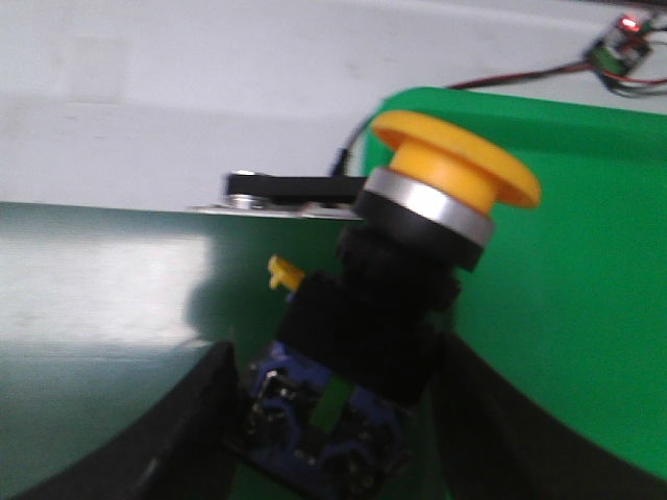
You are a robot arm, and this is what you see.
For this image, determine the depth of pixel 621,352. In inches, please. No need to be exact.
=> Approx. 13 in
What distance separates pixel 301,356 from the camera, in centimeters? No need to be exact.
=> Approx. 11 cm
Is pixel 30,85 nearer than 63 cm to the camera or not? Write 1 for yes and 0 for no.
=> 1
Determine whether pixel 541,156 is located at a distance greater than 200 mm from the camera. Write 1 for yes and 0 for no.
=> 1
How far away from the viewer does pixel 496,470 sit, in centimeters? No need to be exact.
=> Approx. 8 cm
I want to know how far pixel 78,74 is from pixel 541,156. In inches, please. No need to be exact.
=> Approx. 11 in
